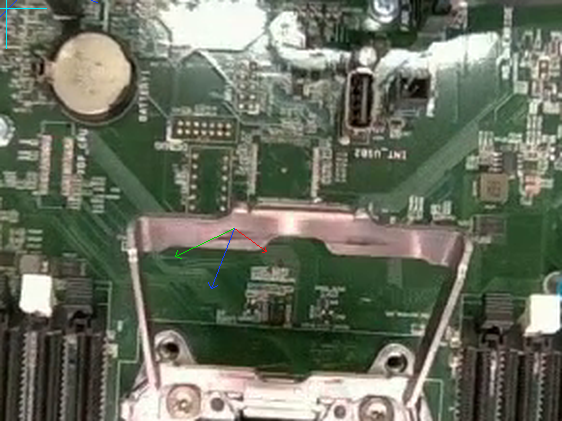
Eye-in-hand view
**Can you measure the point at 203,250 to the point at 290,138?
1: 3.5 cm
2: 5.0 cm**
1: 3.5 cm

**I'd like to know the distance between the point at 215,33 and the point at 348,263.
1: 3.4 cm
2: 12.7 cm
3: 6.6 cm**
3: 6.6 cm

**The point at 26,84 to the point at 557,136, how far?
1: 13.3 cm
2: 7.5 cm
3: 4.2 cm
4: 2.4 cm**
1: 13.3 cm

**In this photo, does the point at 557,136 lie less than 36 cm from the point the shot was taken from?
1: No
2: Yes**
2: Yes

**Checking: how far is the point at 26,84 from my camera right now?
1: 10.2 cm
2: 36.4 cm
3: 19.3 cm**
3: 19.3 cm

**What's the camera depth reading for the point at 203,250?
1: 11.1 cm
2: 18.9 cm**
2: 18.9 cm

